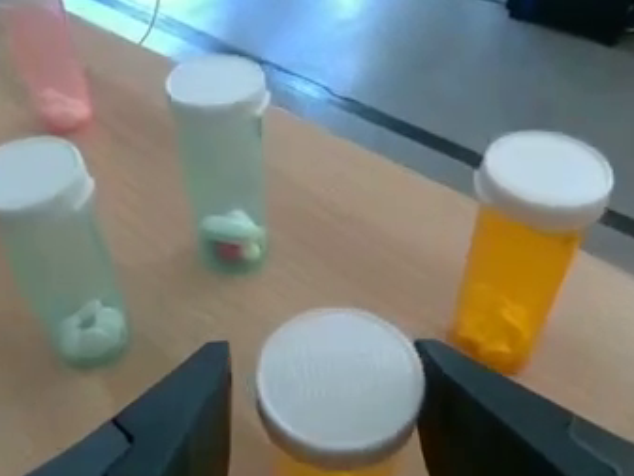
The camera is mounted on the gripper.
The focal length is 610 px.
does the orange bottle at (333, 435) fall within 1.2 centimeters of gripper tips
Return a boolean. -> false
